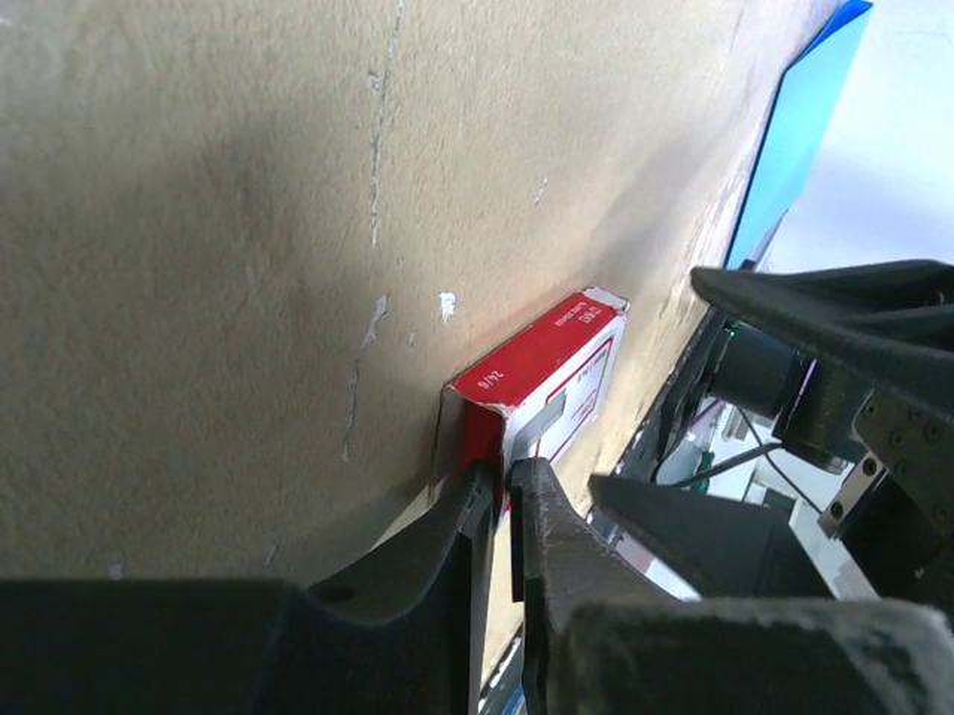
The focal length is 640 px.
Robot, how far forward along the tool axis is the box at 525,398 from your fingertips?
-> 0.007 meters
